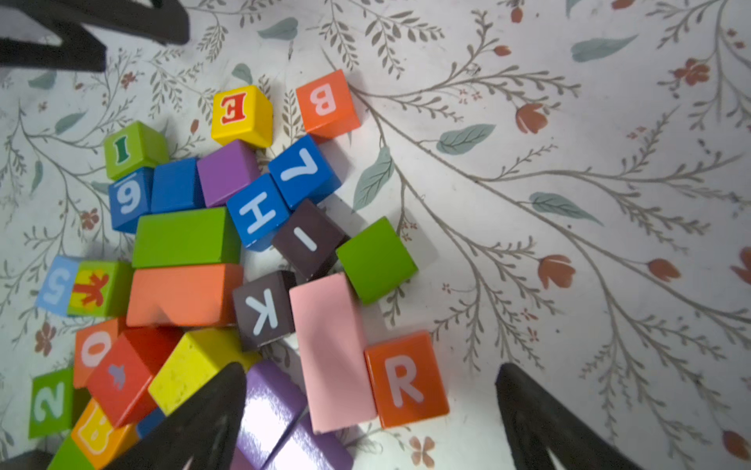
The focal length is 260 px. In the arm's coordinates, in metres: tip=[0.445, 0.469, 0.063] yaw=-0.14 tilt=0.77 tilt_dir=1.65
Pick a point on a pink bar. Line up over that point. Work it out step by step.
Pink bar: at (330, 350)
Where the gripper would land: (382, 370)
Gap right in the picture ≈ -0.023 m
Gap up in the picture ≈ 0.008 m
Picture right, in the arm's axes = (cos(yaw), sin(yaw)) = (cos(-0.14), sin(-0.14)) = (0.990, -0.140)
Picture up, in the arm's axes = (-sin(yaw), cos(yaw)) = (0.140, 0.990)
Move = gap right × picture right + gap up × picture up = -0.023 × (0.990, -0.140) + 0.008 × (0.140, 0.990) = (-0.022, 0.011) m
New position = tip + move = (0.445, 0.469) + (-0.022, 0.011) = (0.423, 0.480) m
Length of the move = √((-0.022)² + 0.011²) = 0.025 m
Lined up before moving (within 0.02 m)? 0.025 ≥ 0.02, so no
